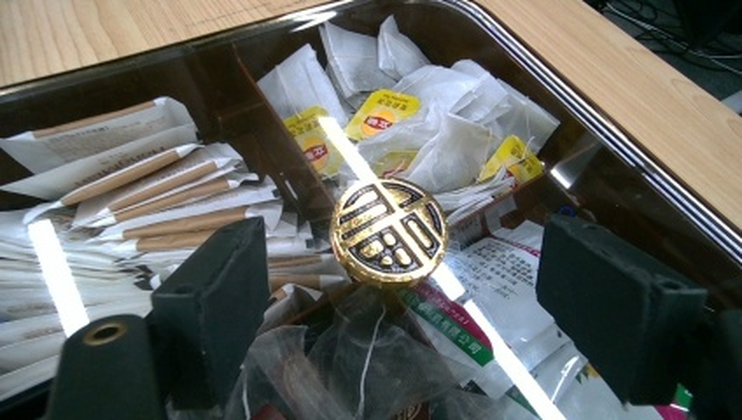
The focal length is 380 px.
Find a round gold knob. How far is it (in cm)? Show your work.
Pixel: (391, 231)
Endpoints: (331, 231), (447, 231)
Size in pixels = 447 − 331 = 116 px
Actual size ≈ 3.2 cm
Depth = focal length × actual size ÷ size in pixels = 380 × 3.2 ÷ 116 = 10.5 cm
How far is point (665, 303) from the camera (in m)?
0.062
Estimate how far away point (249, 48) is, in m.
0.178
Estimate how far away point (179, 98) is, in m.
0.176
